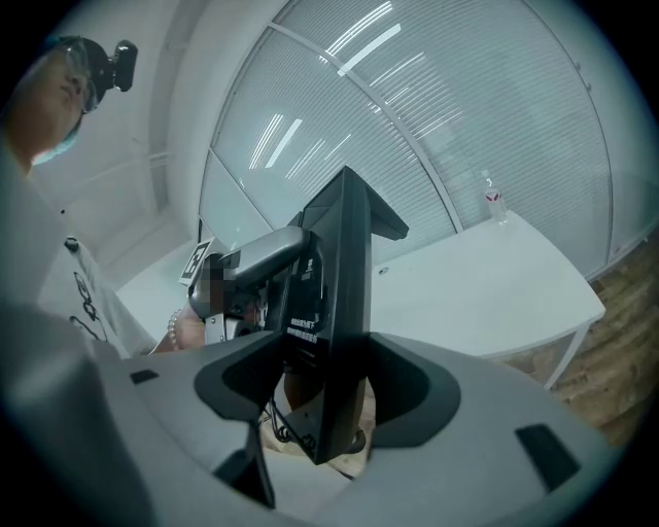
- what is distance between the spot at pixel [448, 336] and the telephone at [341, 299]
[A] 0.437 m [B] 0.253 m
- A
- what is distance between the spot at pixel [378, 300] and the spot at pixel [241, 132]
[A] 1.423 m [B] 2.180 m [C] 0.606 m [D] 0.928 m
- A
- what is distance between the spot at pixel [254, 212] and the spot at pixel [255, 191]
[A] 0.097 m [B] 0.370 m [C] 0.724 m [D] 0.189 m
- D
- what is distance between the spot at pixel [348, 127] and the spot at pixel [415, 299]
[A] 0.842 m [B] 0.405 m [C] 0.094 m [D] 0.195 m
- A
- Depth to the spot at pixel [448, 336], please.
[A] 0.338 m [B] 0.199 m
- A
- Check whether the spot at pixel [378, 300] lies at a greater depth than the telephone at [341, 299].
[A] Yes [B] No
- A
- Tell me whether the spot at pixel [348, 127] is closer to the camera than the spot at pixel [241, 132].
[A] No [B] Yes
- B
